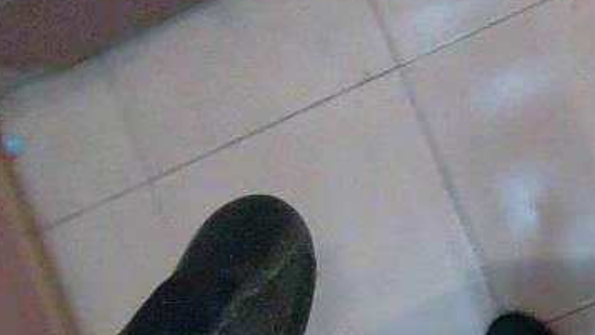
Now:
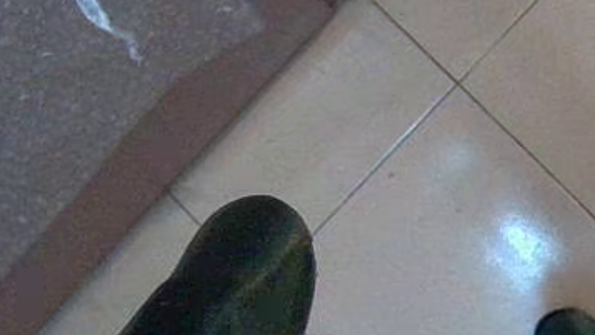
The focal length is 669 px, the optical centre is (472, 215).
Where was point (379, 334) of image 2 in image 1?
[516, 164]
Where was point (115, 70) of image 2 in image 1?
out of view
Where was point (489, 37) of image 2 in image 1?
out of view
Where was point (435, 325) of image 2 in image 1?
[576, 176]
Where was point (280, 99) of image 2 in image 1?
out of view
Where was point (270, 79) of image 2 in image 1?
out of view
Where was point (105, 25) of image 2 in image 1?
out of view
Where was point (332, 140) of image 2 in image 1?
out of view
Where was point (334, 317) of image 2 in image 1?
[477, 131]
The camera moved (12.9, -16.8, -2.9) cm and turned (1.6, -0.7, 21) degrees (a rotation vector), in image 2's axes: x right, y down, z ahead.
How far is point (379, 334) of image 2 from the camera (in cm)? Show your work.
Same point in image 1: (516, 164)
Lens distortion: small
Corrected for the turn = (516, 164) rotated by (-1.6, 0.7, -21) degrees = (506, 168)
Disparity in y = 168 - 334 = -166 px
Pixels from centre = 168 - 215 = -47 px
Depth = (focal length * move down - pixels from centre * move ahead) / disparity = (669 * (-16.8) - (-47) * (-2.9)) / (-166) = (-11239.2 - 136.3) / (-166) = -11375.5 / (-166) = 68.5 cm
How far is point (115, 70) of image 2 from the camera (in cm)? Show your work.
Same point in image 1: out of view, so can't triangulate
Depth by eye: about 41.0 cm
